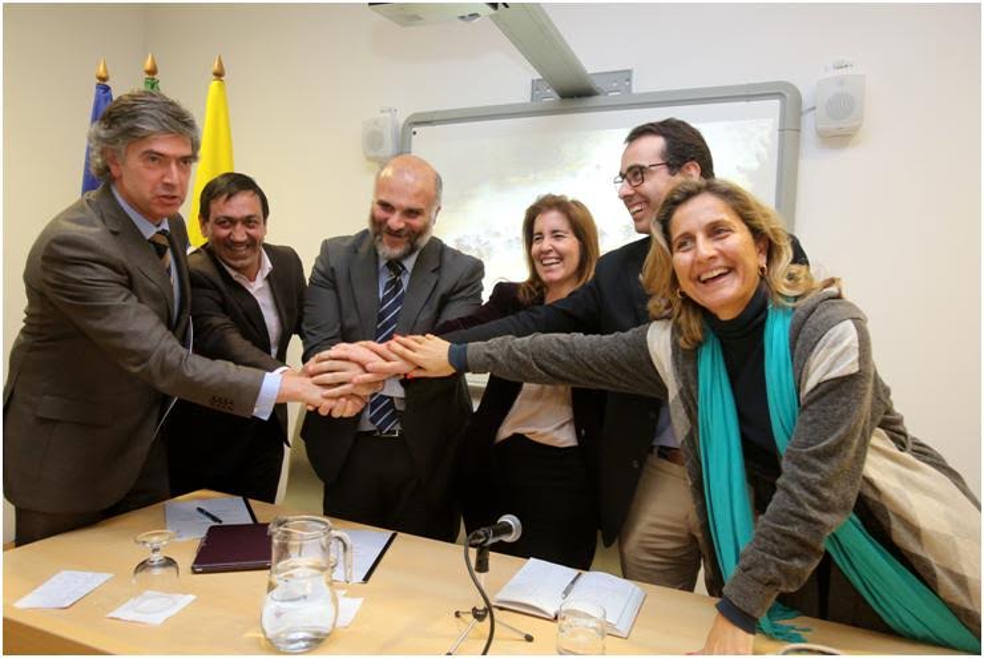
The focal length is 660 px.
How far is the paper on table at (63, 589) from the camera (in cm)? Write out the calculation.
Opposite edges: (14, 606), (111, 574)
Physical span ≈ 21.2 cm
Apparent span = √((111 - 14)² + (606 - 574)²) = 102 px
Depth = focal length · physical span / apparent span = 660 · 21.2 / 102 = 137.2 cm
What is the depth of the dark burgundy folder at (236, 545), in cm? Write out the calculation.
Opposite edges: (196, 551), (271, 547)
Physical span ≈ 18.3 cm
Apparent span = √((271 - 196)² + (551 - 547)²) = 75 px
Depth = focal length · physical span / apparent span = 660 · 18.3 / 75 = 161.0 cm
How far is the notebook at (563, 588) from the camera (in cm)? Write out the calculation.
Opposite edges: (508, 581), (639, 612)
Physical span ≈ 28.9 cm
Apparent span = √((639 - 508)² + (612 - 581)²) = 135 px
Depth = focal length · physical span / apparent span = 660 · 28.9 / 135 = 141.3 cm
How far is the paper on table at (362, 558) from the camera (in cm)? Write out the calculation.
Opposite edges: (333, 543), (392, 543)
Physical span ≈ 14.4 cm
Apparent span = 392 - 333 = 59 px
Depth = focal length · physical span / apparent span = 660 · 14.4 / 59 = 161.1 cm
